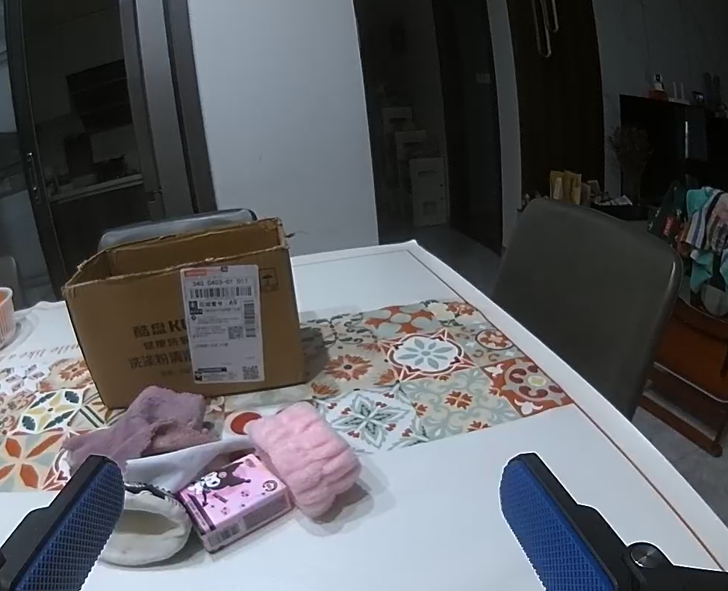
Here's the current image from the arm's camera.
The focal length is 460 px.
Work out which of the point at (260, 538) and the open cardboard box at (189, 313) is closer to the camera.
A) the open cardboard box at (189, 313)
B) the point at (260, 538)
B
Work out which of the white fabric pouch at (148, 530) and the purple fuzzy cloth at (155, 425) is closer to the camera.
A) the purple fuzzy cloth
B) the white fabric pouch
B
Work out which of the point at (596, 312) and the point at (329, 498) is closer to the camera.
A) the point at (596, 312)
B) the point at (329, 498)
B
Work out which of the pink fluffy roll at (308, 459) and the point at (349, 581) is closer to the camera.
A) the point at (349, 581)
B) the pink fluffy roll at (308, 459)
A
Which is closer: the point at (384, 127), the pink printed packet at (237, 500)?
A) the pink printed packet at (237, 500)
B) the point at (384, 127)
A
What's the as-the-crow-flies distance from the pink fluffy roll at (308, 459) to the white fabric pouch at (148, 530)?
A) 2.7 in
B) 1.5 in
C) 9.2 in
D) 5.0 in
D
